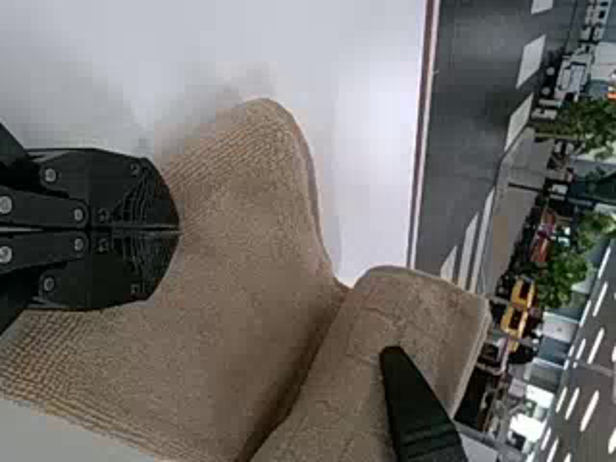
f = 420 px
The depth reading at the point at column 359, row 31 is 0.32 meters.
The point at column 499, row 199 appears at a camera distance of 6.61 meters.
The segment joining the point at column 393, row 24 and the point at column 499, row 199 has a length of 6.93 meters.
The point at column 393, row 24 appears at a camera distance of 0.36 meters.
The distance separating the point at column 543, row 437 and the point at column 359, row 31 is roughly 10.43 meters.
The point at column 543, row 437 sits 8.44 meters from the camera.
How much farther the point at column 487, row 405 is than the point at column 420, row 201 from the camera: 4.92 meters.
